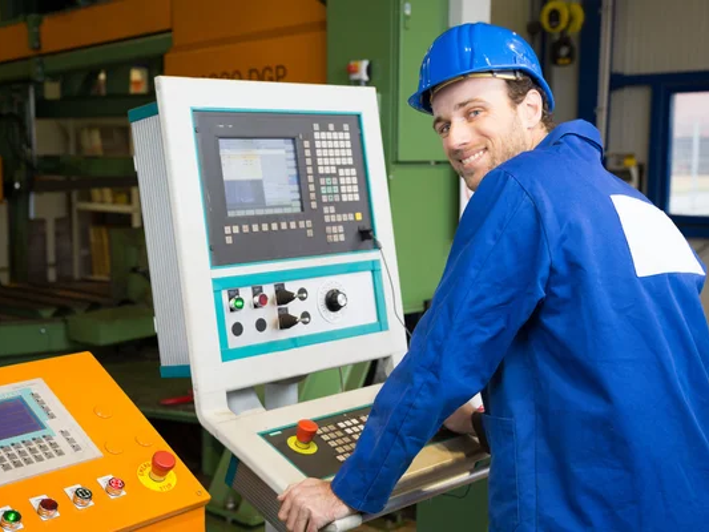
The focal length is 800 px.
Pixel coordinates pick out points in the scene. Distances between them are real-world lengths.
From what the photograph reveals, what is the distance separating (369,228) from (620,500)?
0.80m

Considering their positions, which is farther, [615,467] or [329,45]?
[329,45]

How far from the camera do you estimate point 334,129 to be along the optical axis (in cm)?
168

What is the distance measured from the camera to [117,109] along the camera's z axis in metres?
3.73

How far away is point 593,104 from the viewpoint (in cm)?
592

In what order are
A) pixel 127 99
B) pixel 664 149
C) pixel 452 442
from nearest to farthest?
pixel 452 442
pixel 127 99
pixel 664 149

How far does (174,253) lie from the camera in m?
1.50

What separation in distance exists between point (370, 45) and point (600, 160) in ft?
4.22

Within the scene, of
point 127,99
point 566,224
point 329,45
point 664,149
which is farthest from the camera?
point 664,149

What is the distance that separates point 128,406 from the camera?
1.31m

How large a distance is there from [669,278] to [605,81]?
16.6ft

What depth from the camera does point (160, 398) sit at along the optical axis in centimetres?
322

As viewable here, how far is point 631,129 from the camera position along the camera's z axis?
584cm

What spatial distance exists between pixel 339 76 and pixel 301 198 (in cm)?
98

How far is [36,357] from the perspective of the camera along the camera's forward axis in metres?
3.36

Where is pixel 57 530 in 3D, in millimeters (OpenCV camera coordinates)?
(-398, 354, 1072)

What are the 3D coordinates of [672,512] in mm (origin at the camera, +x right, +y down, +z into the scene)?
(435, 337, 1106)

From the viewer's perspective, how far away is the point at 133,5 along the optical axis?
328 centimetres

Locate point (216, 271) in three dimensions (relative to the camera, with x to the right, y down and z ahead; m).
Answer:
(-0.25, 0.01, 1.45)

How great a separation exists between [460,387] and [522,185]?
11.4 inches

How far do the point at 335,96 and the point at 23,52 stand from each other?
2926mm

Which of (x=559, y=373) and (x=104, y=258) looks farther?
(x=104, y=258)

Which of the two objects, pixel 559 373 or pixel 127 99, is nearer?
pixel 559 373
